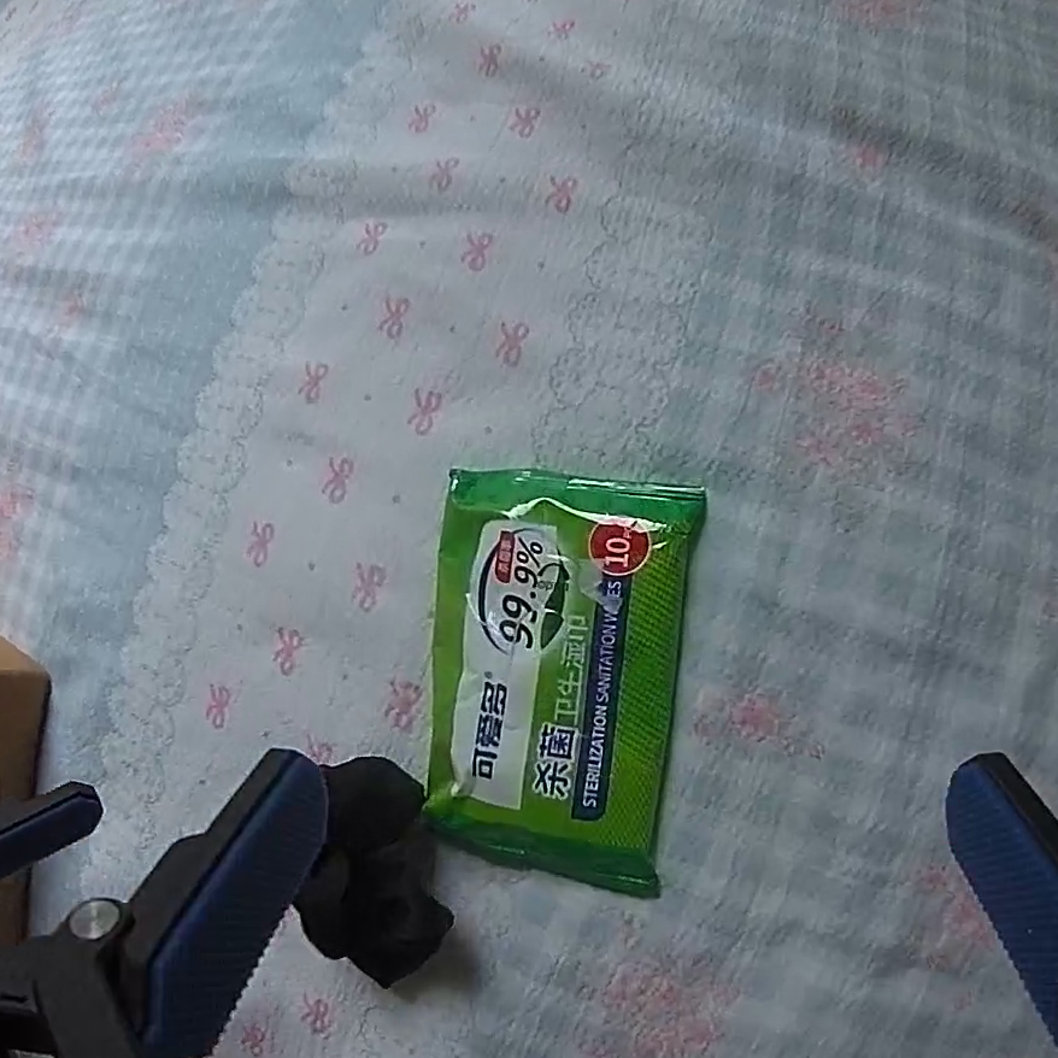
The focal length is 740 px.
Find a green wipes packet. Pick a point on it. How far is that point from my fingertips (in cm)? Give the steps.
Where the fingertips would meet: at (636, 754), depth: about 12.9 cm
Green wipes packet: at (558, 588), depth: about 20.9 cm
Ahead = object depth - fingertip depth = 20.9 - 12.9 = 8.0 cm
Right of the fingertips: about -2.1 cm
Down from the fingertips: about -2.6 cm
Total distance = sqrt(ahead^2 + right^2 + down^2) = sqrt(8.0^2 + (-2.1)^2 + (-2.6)^2) = 8.7 cm
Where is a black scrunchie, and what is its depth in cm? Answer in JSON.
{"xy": [364, 904], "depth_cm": 17.7}
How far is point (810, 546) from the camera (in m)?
0.213
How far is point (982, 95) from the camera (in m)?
0.229
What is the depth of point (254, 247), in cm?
26.3
